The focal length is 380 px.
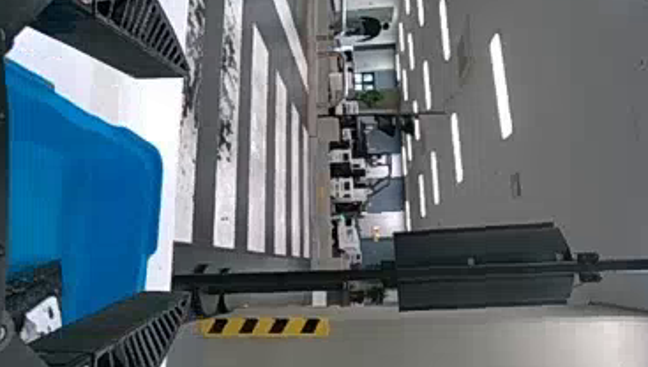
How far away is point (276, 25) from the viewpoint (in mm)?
4777

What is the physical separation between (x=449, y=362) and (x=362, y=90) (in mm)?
6265

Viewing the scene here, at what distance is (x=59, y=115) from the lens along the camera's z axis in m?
0.32

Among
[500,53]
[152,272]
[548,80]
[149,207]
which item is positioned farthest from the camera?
[500,53]

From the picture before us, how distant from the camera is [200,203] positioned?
245.9cm

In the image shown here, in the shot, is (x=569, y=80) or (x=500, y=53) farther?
(x=500, y=53)

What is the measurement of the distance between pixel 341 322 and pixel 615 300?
1.89m

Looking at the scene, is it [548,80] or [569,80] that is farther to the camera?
[548,80]

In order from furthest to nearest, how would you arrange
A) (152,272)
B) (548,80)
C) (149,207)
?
(548,80) → (152,272) → (149,207)

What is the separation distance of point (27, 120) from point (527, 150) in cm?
434.8

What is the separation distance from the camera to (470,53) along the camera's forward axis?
18.660ft

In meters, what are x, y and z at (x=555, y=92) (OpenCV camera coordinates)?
(2.031, -0.799, 3.314)

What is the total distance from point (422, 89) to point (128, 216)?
726.7cm

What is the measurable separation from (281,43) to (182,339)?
3961mm

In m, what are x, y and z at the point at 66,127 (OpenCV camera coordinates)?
(-0.230, -0.050, 0.343)

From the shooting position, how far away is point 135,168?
430mm

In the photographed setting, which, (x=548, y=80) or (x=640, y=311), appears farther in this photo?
(x=548, y=80)

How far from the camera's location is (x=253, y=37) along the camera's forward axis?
12.366ft

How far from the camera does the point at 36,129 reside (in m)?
0.34

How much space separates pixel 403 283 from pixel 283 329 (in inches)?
40.45

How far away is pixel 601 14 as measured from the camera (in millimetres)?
2657

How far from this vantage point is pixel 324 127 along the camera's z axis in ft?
24.38

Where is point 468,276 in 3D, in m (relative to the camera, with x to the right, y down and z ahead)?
(0.584, 0.374, 1.536)
